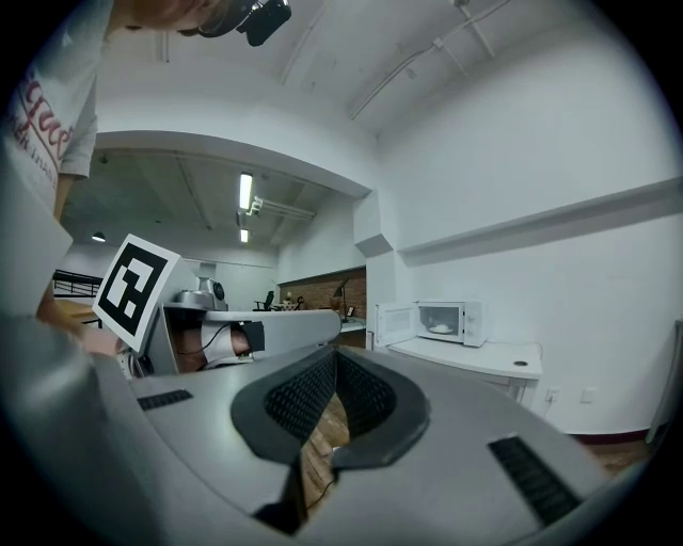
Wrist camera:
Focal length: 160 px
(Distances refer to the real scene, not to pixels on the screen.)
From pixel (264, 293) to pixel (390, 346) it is 231 inches.
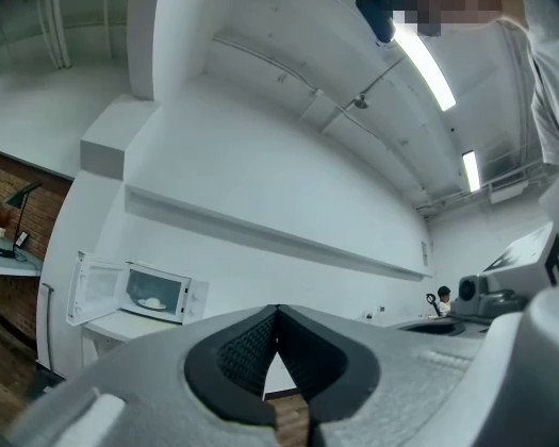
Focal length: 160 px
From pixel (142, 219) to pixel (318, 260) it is 63 inches.
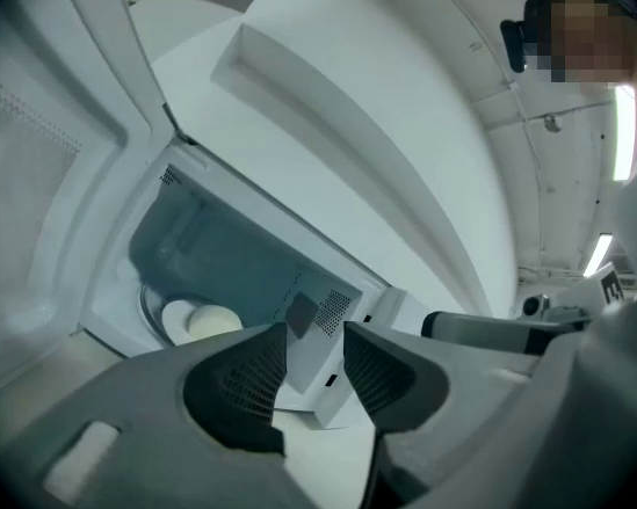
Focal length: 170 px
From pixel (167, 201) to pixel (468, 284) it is 69 inches.
